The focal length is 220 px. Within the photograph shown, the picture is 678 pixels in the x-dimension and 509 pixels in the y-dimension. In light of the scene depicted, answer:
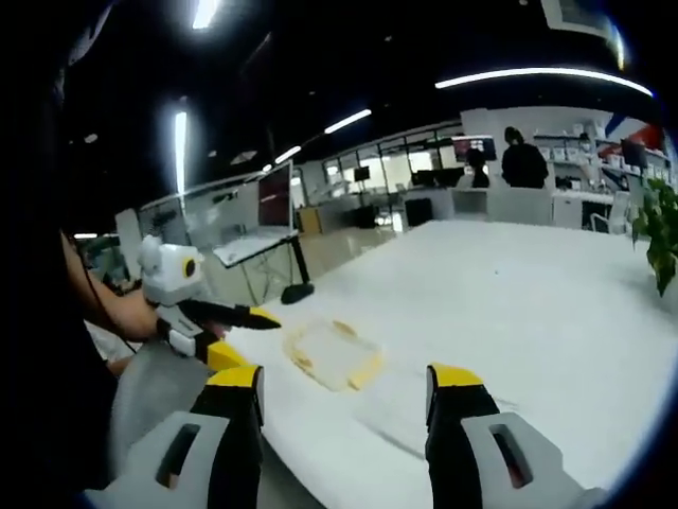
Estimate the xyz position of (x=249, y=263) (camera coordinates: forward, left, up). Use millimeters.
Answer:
(995, 438, -12)

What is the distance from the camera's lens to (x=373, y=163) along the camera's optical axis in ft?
16.96

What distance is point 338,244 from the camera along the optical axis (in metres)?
4.02

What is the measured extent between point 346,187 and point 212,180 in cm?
336.5

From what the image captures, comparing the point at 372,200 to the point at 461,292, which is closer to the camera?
the point at 461,292

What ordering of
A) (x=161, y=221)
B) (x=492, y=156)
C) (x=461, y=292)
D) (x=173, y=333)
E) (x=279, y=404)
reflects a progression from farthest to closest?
1. (x=161, y=221)
2. (x=492, y=156)
3. (x=461, y=292)
4. (x=279, y=404)
5. (x=173, y=333)

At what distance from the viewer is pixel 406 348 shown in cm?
34.2

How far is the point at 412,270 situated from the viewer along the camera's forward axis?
633 mm

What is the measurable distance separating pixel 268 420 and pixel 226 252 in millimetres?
633

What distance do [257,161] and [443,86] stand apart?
4400 mm

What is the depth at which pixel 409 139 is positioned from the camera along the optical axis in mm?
4880

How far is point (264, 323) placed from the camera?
28.0 cm

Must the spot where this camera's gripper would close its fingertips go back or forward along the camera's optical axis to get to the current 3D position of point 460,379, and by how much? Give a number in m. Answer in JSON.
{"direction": "back", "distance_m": 0.046}

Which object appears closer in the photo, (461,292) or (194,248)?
(194,248)

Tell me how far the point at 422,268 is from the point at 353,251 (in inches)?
109.45

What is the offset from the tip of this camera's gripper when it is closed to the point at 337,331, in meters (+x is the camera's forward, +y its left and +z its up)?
(0.303, 0.021, -0.084)

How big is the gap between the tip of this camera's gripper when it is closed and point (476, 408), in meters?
0.08

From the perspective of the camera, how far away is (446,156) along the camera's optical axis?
470.1 centimetres

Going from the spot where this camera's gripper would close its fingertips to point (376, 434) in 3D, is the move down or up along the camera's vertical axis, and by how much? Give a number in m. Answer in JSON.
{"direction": "down", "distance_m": 0.150}

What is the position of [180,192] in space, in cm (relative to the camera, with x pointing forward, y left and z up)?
(410.5, 381.4, 161.5)

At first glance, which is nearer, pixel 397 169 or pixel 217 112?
pixel 217 112

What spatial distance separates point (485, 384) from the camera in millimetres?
223

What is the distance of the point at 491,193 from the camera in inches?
46.60

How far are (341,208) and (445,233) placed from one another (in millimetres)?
4238

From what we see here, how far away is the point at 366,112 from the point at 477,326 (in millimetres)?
4758

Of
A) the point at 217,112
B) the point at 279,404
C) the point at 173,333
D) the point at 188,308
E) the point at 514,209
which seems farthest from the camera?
the point at 217,112

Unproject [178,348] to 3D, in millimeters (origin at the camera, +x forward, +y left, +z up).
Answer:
(174, 170, -91)
